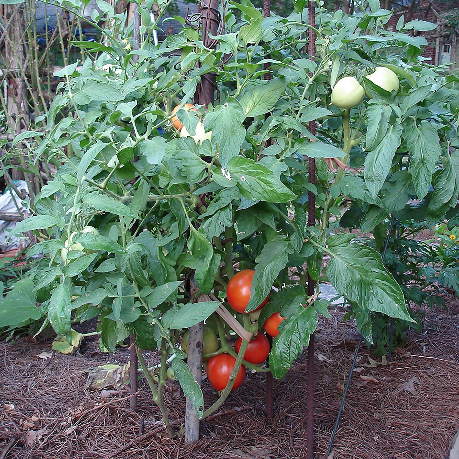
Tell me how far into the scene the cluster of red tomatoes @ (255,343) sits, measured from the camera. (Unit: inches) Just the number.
46.8
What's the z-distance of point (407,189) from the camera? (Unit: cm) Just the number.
108.1
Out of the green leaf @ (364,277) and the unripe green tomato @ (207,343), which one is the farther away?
unripe green tomato
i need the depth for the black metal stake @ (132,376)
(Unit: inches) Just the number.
53.0
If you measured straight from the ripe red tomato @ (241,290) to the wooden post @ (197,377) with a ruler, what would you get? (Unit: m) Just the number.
0.212
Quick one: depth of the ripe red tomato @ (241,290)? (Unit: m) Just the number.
1.096
